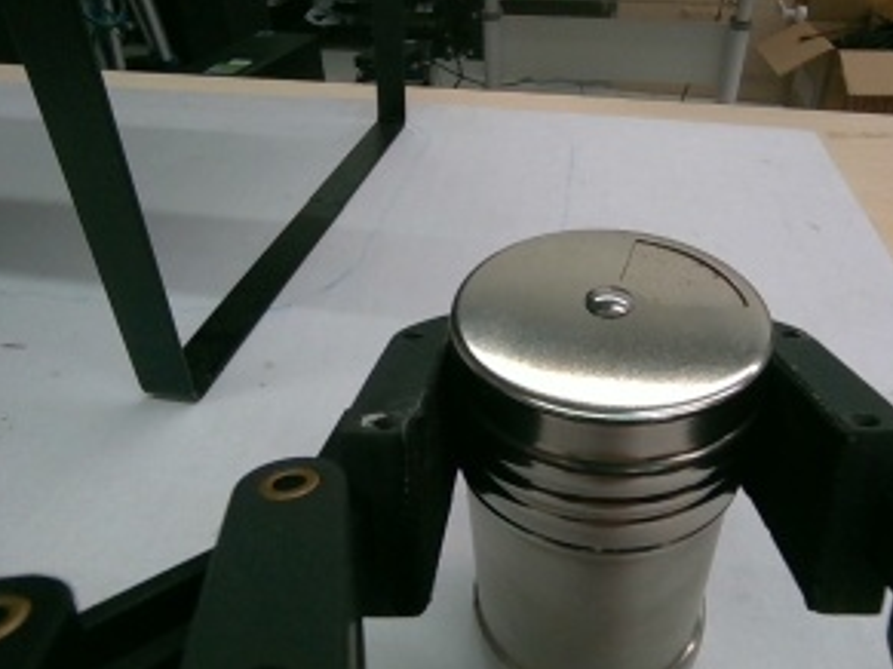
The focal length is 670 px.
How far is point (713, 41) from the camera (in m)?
1.591
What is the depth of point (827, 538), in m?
0.072
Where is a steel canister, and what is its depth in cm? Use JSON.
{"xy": [612, 329], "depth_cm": 7.7}
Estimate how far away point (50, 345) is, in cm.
19.8
